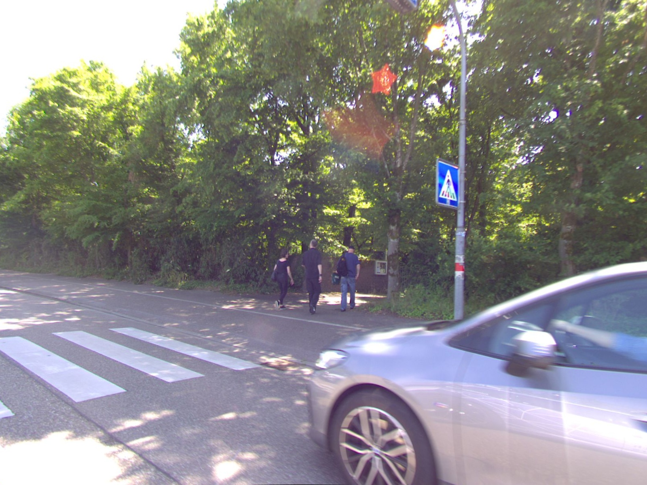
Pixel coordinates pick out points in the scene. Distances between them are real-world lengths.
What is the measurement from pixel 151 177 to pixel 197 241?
3727mm

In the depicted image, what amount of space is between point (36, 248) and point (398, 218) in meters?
28.7

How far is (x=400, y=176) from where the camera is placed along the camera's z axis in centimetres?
1139

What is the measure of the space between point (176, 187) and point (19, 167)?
13884mm

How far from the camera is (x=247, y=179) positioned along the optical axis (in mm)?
13555

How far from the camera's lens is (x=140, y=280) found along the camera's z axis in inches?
715

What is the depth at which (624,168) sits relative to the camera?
9.12 m

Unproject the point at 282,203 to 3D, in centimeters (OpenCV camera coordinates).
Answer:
(-148, -134, 1433)

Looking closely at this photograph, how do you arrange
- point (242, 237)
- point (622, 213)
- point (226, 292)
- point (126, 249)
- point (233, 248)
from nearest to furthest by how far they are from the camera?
point (622, 213)
point (226, 292)
point (233, 248)
point (242, 237)
point (126, 249)

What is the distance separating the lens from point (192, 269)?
60.8ft

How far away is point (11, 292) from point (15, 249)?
20.8m

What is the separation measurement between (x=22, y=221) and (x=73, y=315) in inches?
1039

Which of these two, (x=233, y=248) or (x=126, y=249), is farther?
(x=126, y=249)

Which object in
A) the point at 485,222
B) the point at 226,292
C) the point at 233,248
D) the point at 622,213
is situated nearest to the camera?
the point at 622,213

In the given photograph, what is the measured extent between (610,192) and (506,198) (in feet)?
6.46

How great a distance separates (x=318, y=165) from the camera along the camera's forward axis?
58.2 ft

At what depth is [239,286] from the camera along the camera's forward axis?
50.1 ft

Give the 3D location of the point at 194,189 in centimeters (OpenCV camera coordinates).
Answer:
(-525, -209, 1612)

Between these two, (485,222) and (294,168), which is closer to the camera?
(294,168)

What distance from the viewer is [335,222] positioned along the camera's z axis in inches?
746

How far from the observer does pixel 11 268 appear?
30257 millimetres

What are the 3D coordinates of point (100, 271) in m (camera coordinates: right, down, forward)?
(-12.28, 1.54, 21.69)

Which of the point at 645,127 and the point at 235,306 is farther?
the point at 235,306
